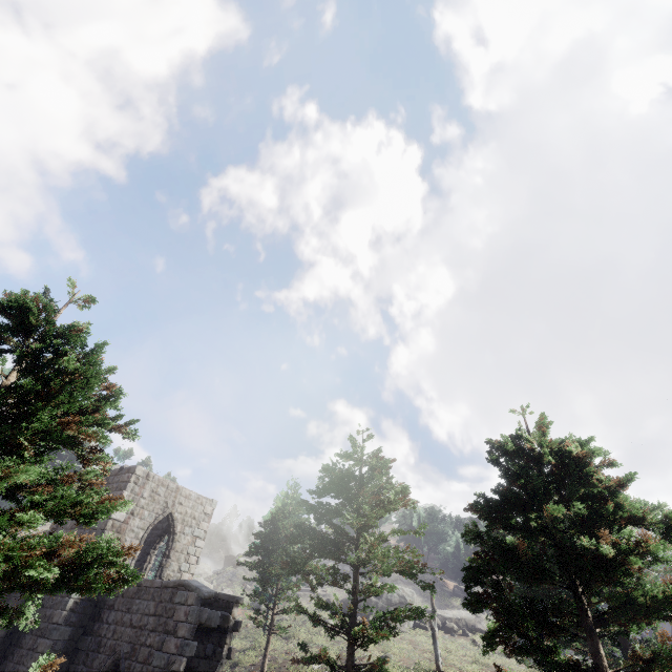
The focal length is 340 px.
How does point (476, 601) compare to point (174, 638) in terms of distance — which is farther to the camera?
point (174, 638)

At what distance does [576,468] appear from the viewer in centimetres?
811

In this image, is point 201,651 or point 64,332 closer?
point 64,332

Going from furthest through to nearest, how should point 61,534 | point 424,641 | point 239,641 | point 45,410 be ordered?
point 424,641 > point 239,641 > point 45,410 > point 61,534

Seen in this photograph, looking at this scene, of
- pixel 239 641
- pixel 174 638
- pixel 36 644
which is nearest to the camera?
pixel 174 638

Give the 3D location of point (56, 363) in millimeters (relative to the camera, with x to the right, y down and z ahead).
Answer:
(-4977, 495, 5977)

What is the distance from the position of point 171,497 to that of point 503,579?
1730 cm

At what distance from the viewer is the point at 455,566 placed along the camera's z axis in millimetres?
62000

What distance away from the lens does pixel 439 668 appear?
76.0ft

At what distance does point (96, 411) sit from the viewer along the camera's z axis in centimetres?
660

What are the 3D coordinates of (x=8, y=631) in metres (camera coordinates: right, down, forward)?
(-13.33, 12.05, 13.70)

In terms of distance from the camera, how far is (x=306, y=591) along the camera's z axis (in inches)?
2012

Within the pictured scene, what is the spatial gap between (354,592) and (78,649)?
1109 centimetres

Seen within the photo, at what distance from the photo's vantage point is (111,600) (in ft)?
46.0

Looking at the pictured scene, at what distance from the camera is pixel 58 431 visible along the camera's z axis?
549 centimetres

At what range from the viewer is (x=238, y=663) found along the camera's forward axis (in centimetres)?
2022

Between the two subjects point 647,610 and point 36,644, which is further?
point 36,644

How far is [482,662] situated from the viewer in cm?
2650

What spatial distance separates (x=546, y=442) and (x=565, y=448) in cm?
162

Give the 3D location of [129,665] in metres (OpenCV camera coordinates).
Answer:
(-7.28, 11.62, 11.86)

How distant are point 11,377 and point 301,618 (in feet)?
130

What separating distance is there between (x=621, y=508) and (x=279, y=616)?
135 feet

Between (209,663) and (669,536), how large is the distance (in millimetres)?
16603
